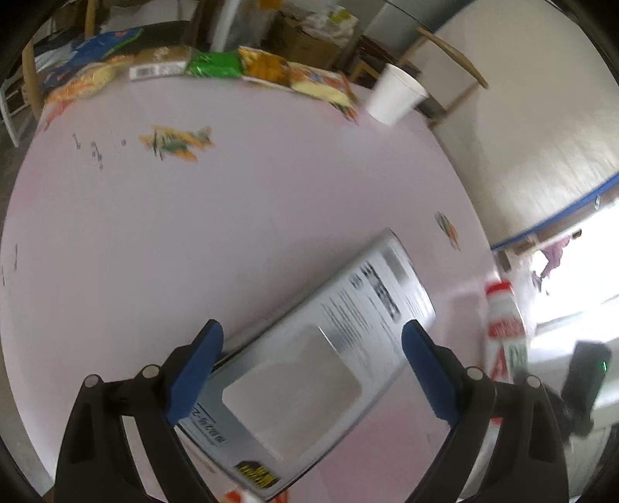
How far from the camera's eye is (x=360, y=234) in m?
0.200

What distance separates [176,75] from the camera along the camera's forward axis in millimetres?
185

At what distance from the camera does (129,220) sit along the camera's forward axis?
0.406 ft

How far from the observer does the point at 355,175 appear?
0.227 m

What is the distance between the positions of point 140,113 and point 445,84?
1658 millimetres

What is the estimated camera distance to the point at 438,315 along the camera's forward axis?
0.208m

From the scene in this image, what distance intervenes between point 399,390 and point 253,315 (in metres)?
0.131

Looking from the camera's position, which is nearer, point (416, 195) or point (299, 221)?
point (299, 221)

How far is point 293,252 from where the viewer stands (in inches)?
6.57

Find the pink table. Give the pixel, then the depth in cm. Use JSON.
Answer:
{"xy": [232, 217], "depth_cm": 15.7}

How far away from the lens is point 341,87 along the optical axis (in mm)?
263

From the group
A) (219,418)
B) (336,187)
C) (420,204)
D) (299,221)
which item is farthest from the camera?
(420,204)

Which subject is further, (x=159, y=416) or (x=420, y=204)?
(x=420, y=204)

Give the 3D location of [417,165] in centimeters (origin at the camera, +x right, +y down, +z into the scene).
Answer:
(15.6, -13.7, 30.0)

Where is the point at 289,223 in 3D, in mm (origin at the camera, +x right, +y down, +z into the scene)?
(-15, -27, 174)

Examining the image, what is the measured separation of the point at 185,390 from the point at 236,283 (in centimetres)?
8.5

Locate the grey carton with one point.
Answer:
[321, 372]

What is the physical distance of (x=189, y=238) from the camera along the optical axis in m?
0.139

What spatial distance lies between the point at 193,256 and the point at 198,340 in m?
0.069
